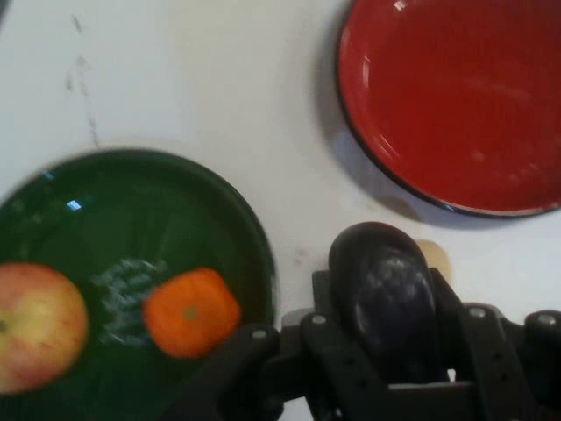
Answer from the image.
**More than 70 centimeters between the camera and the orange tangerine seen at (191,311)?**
Nope.

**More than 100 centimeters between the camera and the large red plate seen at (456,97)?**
Nope.

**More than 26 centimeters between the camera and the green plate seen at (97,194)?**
Yep.

